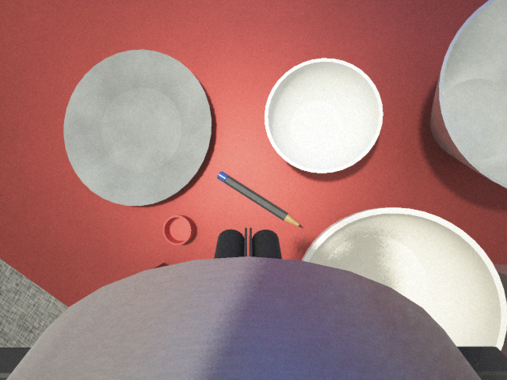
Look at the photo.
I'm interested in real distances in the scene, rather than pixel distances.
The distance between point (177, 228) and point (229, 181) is 3.1 inches.
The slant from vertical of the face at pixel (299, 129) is 89°.
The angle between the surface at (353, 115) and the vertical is 40°.
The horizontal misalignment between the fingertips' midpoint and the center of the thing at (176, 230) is 4.0 inches.
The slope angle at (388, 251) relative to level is 0°.
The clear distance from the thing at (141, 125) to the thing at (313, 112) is 2.5 inches.
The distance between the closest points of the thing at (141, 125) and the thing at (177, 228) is 0.8 inches.
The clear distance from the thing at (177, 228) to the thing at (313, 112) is 4.7 inches.
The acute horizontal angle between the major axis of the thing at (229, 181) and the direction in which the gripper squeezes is 32°.
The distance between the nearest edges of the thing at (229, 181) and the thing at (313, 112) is 1.9 inches.
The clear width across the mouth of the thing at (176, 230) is 1.1 inches.
